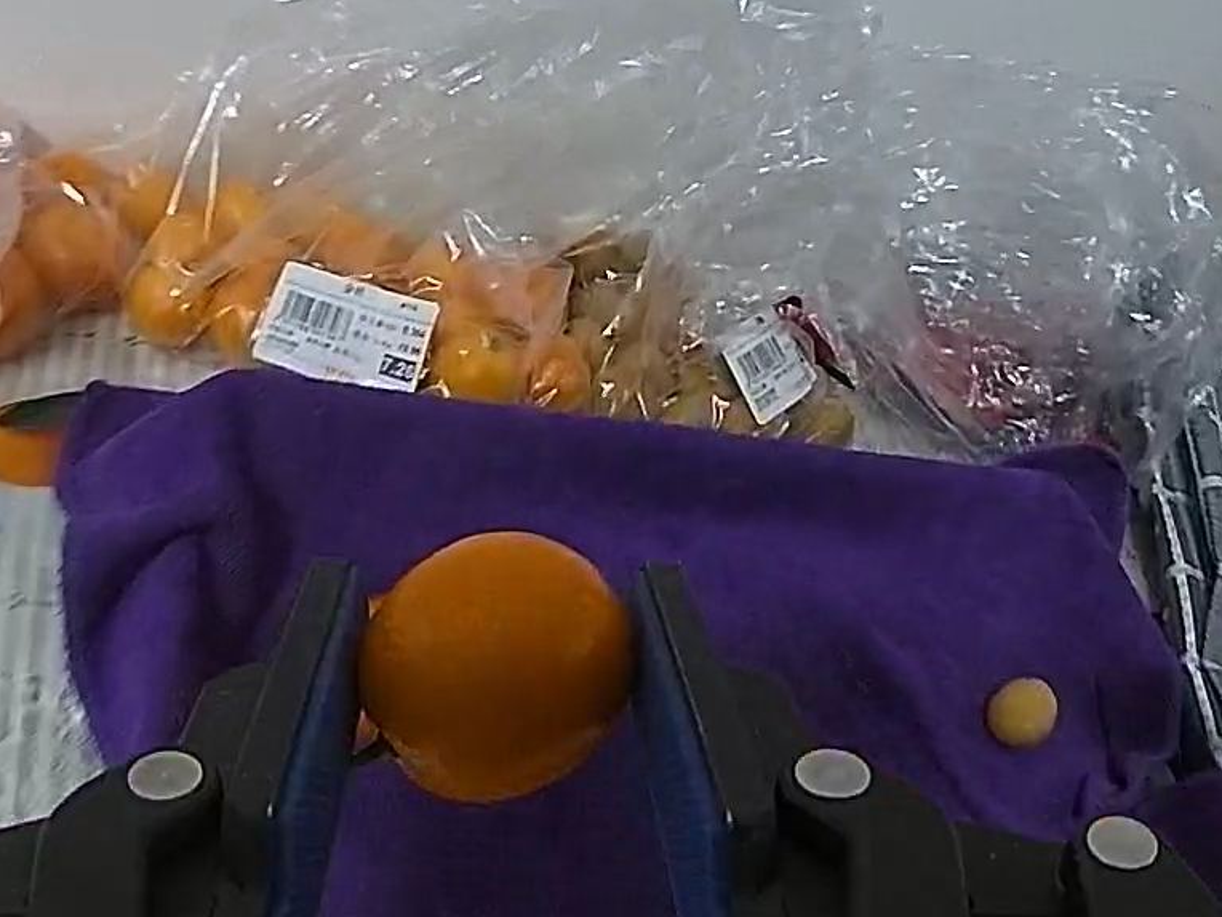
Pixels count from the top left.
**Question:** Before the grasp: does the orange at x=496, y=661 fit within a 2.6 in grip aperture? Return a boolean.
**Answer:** true

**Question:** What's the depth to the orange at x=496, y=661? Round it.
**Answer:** 11 cm

